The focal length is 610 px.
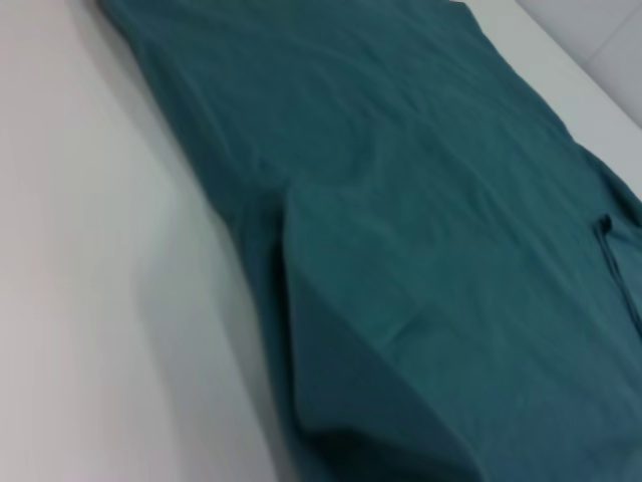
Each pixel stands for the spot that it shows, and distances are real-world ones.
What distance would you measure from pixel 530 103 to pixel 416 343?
0.462 meters

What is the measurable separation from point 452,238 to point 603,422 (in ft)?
0.412

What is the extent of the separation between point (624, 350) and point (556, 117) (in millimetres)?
362

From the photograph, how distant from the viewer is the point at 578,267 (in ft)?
1.377

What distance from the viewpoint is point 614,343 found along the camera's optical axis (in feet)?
1.214

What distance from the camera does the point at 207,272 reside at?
0.857 ft

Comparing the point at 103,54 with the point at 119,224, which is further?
the point at 103,54

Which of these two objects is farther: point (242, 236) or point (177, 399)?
point (242, 236)

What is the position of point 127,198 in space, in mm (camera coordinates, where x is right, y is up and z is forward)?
(-84, 21, 276)

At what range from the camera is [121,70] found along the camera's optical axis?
34.6 centimetres

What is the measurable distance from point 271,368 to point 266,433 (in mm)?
25

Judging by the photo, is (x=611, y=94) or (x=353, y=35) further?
(x=611, y=94)

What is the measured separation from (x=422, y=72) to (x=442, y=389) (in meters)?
0.373

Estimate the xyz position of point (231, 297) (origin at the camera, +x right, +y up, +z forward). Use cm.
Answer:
(-3.5, -2.2, 25.8)

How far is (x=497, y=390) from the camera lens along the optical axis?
287 millimetres

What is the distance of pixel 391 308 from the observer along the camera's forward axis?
0.940 feet

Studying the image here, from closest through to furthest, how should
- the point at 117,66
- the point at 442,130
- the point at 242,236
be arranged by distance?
the point at 242,236, the point at 117,66, the point at 442,130

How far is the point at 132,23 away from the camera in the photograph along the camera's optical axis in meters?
0.376

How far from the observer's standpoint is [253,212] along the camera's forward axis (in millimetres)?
286

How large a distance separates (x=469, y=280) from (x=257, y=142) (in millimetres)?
142

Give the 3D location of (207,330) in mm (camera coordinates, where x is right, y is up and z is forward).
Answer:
(-42, -33, 239)

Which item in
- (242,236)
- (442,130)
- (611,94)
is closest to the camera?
(242,236)

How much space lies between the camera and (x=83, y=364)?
0.676 ft
